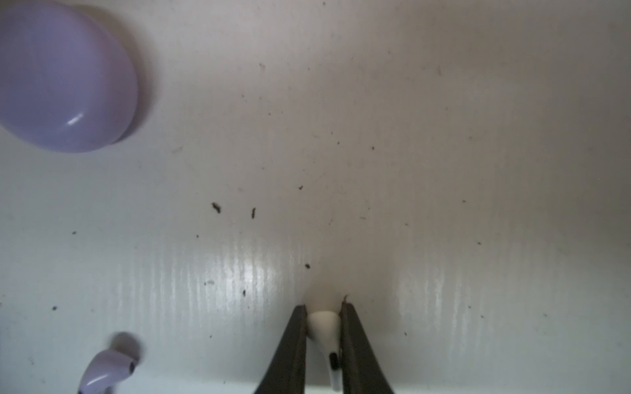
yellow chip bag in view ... No
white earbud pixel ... (324, 332)
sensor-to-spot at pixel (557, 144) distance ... 3.5 inches
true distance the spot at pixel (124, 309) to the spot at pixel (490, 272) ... 6.3 inches
